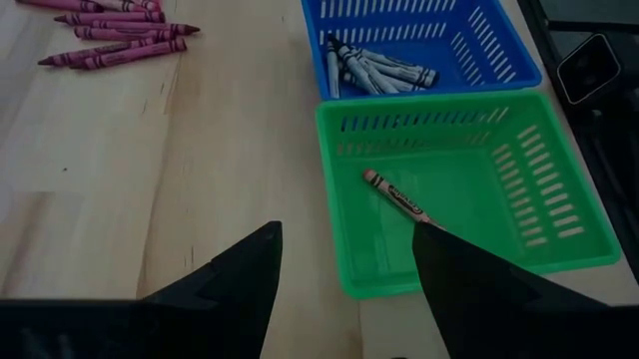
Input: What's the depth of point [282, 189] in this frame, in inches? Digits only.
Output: 9
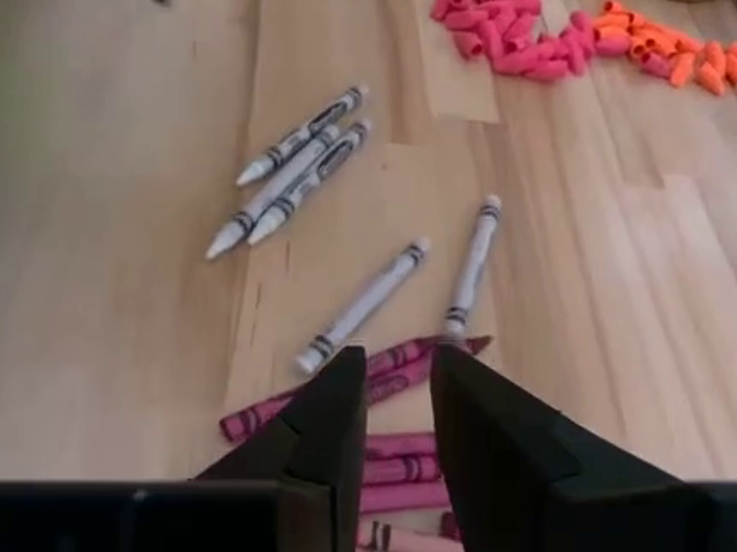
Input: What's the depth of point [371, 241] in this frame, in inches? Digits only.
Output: 10
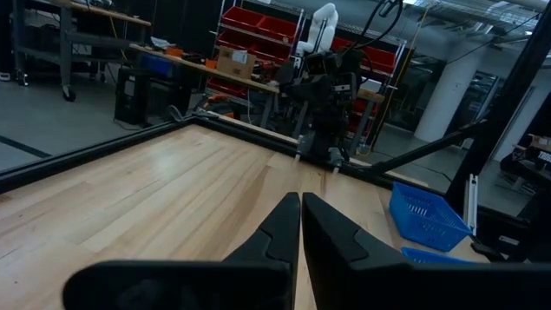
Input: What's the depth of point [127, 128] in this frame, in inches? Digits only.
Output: 109
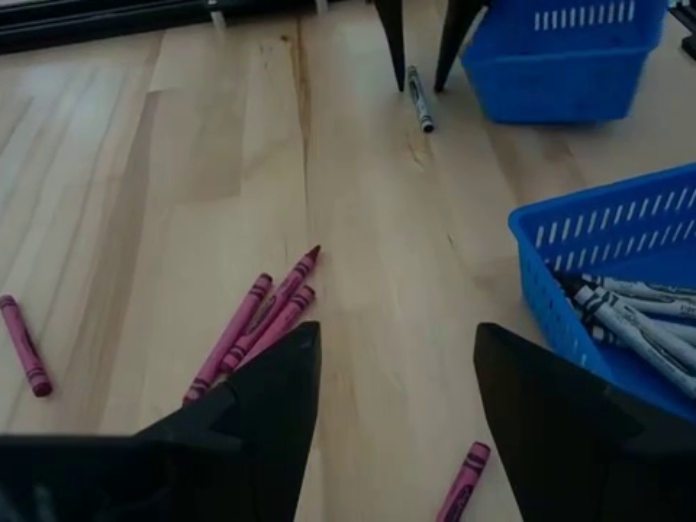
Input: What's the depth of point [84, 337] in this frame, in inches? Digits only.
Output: 11
